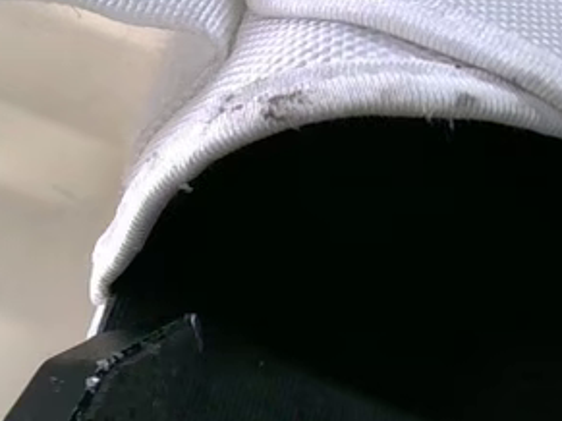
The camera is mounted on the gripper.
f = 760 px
* **farthest of pixel (x=31, y=250) and pixel (x=257, y=12):** pixel (x=31, y=250)
* **pixel (x=367, y=56) range from camera (m):** 0.089
* **pixel (x=429, y=47) observed depth (m):** 0.089
* **pixel (x=56, y=369) observed depth (m):** 0.076
* **pixel (x=516, y=84) camera depth (m):** 0.086
* **pixel (x=178, y=404) to pixel (x=367, y=56) straight line (m):** 0.046
* **pixel (x=178, y=404) depth (from camera) (m):** 0.090
